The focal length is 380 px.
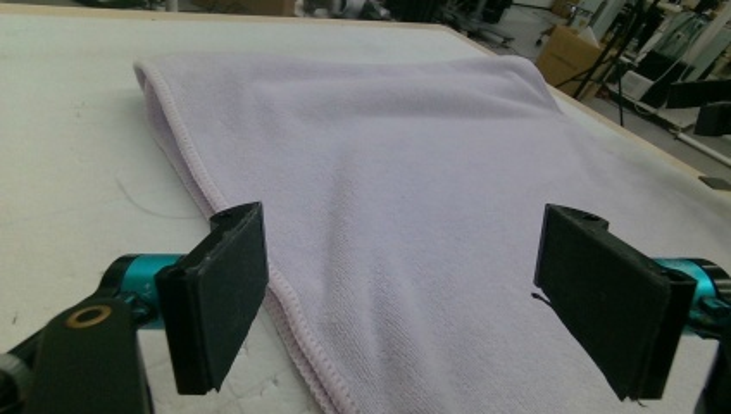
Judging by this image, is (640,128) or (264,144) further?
(640,128)

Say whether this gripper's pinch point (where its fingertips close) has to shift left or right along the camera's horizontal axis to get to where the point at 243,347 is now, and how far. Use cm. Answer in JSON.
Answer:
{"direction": "left", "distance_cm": 5.3}

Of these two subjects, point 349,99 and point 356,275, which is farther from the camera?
point 349,99

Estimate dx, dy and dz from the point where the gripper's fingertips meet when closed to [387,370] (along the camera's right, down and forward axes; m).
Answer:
(-0.002, 0.054, 0.028)

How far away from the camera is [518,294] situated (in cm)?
19.0

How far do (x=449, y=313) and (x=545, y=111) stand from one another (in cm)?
32.3

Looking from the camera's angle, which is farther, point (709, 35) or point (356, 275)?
point (709, 35)

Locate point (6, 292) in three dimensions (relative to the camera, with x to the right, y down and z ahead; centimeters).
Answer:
(-12.1, 2.9, 12.5)

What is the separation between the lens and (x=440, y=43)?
1.598 feet

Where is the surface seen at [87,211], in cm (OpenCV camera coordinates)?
(-11.8, 0.2, 15.7)

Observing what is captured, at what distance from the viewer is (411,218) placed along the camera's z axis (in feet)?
0.694

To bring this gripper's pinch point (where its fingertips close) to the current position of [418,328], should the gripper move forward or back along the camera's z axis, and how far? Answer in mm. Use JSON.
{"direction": "forward", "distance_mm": 46}

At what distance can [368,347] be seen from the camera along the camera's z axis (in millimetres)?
146

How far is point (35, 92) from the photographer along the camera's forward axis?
0.670ft

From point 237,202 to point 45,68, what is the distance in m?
0.156

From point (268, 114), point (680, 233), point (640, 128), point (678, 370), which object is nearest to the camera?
point (678, 370)

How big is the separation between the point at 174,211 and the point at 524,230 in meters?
0.197

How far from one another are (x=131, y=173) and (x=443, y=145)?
204 millimetres

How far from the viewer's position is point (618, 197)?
0.993 feet

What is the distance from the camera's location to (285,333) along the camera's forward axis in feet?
0.465

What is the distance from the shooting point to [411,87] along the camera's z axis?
313mm

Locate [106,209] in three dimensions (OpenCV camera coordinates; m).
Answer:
(-0.112, 0.001, 0.160)

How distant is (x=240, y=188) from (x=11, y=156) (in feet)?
0.327

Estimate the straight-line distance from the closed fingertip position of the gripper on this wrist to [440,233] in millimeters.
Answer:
100

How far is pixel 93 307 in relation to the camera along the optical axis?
0.199ft

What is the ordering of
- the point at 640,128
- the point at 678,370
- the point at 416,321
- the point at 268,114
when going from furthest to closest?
the point at 640,128 → the point at 268,114 → the point at 678,370 → the point at 416,321

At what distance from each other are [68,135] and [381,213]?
0.541 ft
